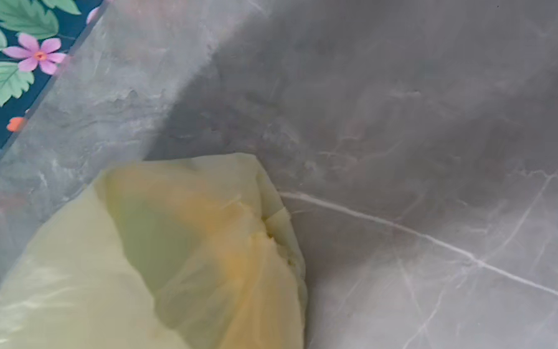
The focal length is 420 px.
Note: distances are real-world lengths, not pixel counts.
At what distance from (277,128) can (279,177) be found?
0.103ft

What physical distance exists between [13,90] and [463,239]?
1.804 feet

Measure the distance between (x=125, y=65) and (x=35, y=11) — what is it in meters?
0.135

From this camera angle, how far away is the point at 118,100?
414mm

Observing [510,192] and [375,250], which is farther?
[375,250]

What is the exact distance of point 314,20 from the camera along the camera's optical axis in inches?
10.73

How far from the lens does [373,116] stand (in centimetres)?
24.1

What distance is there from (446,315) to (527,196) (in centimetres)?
6.8

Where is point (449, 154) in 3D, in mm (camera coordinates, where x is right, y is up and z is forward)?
(88, 9, 211)

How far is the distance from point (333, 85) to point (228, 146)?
9.3 cm

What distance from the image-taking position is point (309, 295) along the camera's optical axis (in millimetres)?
258

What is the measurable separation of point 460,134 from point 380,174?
0.047m

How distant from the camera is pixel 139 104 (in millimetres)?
391

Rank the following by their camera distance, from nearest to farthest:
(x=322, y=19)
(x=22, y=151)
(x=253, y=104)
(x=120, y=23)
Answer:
(x=322, y=19)
(x=253, y=104)
(x=120, y=23)
(x=22, y=151)

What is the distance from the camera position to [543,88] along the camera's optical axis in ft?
0.611

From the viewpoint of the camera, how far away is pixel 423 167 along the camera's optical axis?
218 mm

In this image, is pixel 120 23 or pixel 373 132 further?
pixel 120 23

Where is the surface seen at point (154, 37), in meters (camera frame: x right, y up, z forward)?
(-0.105, 0.108, 0.383)

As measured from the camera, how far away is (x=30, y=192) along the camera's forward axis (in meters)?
0.529

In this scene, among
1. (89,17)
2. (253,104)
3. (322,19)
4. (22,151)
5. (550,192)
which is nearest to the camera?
(550,192)

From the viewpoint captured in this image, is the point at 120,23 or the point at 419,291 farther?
the point at 120,23

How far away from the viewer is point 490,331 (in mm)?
189

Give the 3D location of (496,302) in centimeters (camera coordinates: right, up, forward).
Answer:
(10.5, -5.8, 18.9)
